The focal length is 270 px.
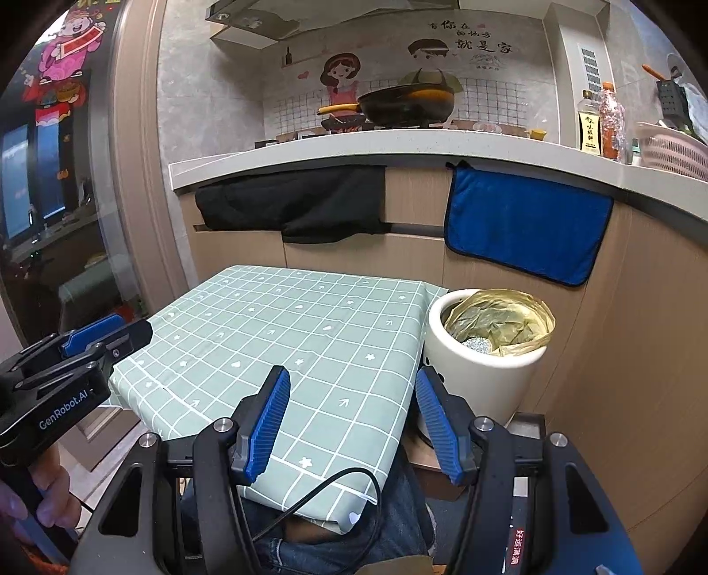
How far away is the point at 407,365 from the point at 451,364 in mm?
70

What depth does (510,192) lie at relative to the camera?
45.2 cm

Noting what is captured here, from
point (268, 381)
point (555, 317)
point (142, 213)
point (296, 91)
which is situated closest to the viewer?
point (268, 381)

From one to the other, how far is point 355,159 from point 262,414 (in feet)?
1.939

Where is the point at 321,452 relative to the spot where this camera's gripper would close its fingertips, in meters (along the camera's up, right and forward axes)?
(-0.133, -0.035, 0.138)

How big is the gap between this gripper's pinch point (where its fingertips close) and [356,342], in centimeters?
31.9

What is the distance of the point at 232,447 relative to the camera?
70mm

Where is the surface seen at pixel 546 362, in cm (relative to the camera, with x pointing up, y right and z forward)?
(-16.8, 51.9, 57.9)

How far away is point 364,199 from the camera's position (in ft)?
1.874

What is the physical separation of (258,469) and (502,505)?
0.230ft

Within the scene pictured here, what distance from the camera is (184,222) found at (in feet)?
2.939

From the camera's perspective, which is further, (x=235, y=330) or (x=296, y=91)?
(x=296, y=91)

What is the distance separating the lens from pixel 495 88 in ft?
2.313

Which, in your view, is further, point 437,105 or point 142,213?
point 142,213

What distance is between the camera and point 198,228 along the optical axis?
0.882 meters

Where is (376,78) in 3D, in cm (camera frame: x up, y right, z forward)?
(93.0, 10.3, 86.9)

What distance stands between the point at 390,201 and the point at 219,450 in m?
0.587

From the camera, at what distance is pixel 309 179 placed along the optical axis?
2.002ft

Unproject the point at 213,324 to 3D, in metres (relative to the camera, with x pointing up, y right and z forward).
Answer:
(-0.052, -0.285, 0.509)

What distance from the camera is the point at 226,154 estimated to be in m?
0.999

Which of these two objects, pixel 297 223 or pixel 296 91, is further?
pixel 296 91

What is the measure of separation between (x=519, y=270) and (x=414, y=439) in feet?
1.445

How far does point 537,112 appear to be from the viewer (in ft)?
2.232

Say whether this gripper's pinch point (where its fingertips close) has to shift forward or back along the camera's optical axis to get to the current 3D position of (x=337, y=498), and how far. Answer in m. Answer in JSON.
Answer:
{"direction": "forward", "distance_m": 0.088}

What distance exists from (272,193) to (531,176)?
0.618 metres

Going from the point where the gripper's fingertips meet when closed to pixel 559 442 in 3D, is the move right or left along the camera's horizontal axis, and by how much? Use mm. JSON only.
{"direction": "right", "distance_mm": 66}

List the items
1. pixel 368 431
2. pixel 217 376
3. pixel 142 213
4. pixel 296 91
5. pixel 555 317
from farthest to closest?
pixel 296 91
pixel 142 213
pixel 555 317
pixel 217 376
pixel 368 431
